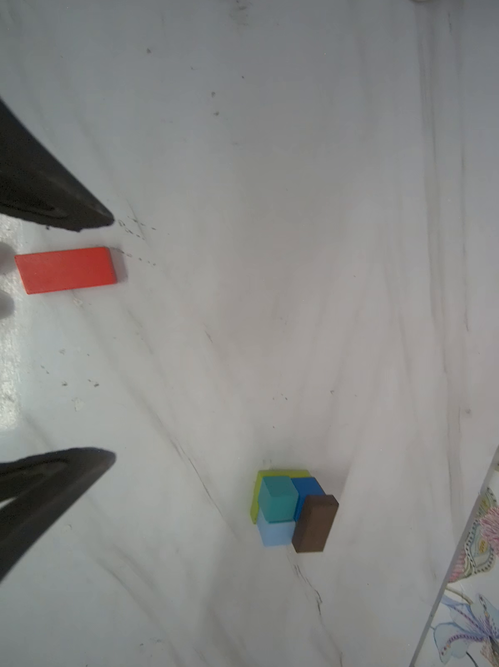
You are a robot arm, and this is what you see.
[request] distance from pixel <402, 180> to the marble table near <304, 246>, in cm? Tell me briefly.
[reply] Just about 11.7 centimeters.
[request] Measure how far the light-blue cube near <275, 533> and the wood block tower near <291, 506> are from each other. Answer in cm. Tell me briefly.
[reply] ~3.5 centimeters
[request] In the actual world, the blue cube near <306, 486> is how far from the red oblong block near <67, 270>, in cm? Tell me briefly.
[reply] roughly 30.2 centimeters
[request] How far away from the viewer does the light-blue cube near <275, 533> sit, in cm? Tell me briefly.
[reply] It's roughly 29.0 centimeters from the lens.
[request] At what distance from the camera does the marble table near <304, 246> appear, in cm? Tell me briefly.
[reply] Roughly 27.6 centimeters from the viewpoint.
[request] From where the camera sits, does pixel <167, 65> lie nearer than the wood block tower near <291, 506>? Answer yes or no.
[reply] yes
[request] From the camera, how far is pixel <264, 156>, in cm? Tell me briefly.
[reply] Pixel <264, 156> sits about 25.0 centimeters away.
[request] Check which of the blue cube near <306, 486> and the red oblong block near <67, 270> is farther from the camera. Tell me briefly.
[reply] The blue cube is the farther one.
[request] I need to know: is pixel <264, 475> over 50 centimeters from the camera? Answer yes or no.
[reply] no
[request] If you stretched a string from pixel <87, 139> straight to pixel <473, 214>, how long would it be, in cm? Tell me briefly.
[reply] Roughly 36.1 centimeters in a straight line.
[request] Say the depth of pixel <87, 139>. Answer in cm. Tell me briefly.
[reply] The camera is 22.1 centimeters from pixel <87, 139>.
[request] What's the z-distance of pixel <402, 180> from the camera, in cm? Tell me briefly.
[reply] 28.3 centimeters, roughly.
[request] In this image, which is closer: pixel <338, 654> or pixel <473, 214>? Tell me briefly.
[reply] Pixel <473, 214>, it seems.
